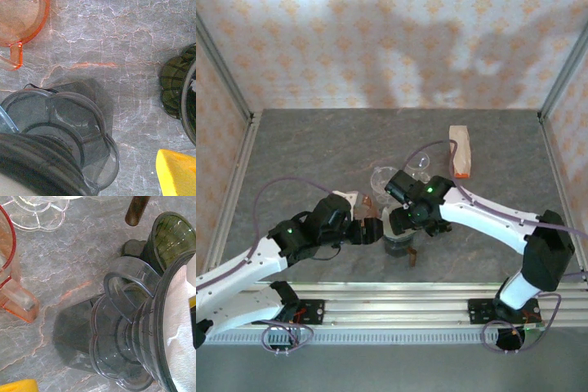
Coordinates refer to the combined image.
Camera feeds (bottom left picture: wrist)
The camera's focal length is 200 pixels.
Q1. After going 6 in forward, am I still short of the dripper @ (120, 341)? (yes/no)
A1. No

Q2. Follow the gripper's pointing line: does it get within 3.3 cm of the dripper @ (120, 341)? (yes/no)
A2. Yes

